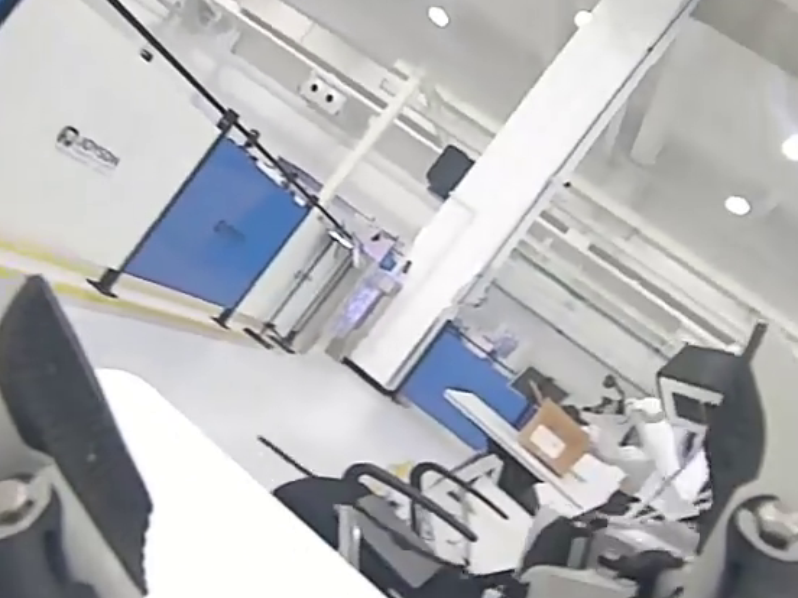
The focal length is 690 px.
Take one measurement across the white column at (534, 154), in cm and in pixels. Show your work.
Real size ≈ 47.5 cm
Edges: (500, 130), (564, 175)
Size in the image = √((564 - 500)² + (175 - 130)²) = 78 px
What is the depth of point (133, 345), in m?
3.129
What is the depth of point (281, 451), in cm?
305.9
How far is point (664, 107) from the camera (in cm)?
511.4
